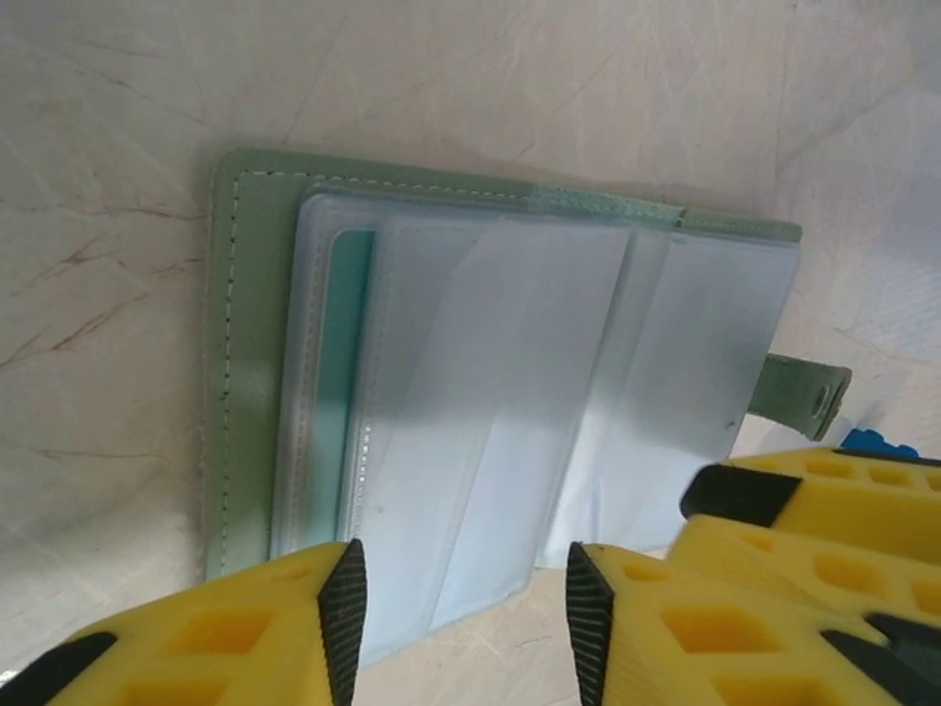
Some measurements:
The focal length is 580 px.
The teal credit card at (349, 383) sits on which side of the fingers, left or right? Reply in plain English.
In this image, the teal credit card at (349, 383) sits on the gripper's left.
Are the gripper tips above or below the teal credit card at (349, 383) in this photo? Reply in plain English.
The gripper tips appear below the teal credit card at (349, 383) in the photo.
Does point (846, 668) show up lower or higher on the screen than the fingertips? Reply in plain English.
Point (846, 668) is lower in the photo.
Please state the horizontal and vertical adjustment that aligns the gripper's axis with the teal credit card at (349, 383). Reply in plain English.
In the end effector's frame, pointing the fingers straight at the teal credit card at (349, 383) calls for a shift of 19 mm to the left and 27 mm up.
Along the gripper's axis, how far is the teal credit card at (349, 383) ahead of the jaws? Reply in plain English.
The forward distance from the fingertips along the gripper's pointing direction to the teal credit card at (349, 383) is 15 mm.
